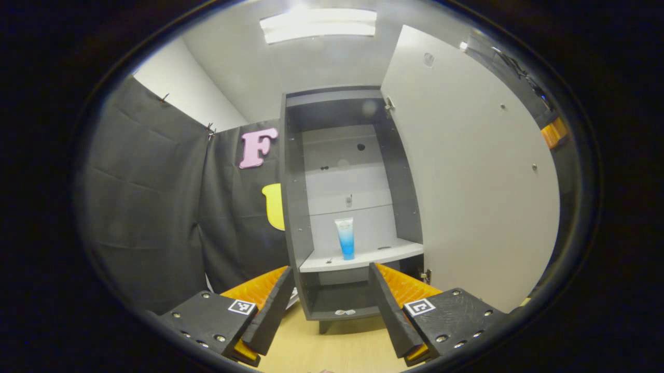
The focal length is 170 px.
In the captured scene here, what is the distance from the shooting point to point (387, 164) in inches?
27.19

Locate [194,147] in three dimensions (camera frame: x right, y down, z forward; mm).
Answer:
(-1065, -367, 931)

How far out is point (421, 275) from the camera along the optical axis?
13.98 inches

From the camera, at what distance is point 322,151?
796mm

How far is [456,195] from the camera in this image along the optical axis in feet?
0.794

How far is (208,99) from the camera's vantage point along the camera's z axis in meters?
1.349

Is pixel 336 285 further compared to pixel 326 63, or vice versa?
pixel 326 63

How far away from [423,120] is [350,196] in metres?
0.483

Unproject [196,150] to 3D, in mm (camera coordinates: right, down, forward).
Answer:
(-1055, -342, 954)

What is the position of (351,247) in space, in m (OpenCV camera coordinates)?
(0.062, 0.197, 0.452)

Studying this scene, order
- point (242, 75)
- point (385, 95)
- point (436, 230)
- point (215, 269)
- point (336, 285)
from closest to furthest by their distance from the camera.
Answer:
point (436, 230) → point (385, 95) → point (336, 285) → point (215, 269) → point (242, 75)

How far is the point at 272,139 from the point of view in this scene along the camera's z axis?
112.4 cm

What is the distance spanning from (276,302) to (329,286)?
0.648m

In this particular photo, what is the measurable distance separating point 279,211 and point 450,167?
0.882 metres

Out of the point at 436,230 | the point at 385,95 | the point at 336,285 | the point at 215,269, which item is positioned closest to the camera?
the point at 436,230

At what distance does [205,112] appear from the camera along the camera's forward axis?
134.0 cm

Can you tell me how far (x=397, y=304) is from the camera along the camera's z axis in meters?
0.073

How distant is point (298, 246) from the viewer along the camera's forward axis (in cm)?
44.1

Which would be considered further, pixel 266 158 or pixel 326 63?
pixel 326 63

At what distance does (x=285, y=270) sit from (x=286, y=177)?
1.113ft

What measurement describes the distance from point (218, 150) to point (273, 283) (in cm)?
136.5

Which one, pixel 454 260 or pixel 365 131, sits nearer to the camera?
pixel 454 260

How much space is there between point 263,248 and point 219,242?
32.8 centimetres
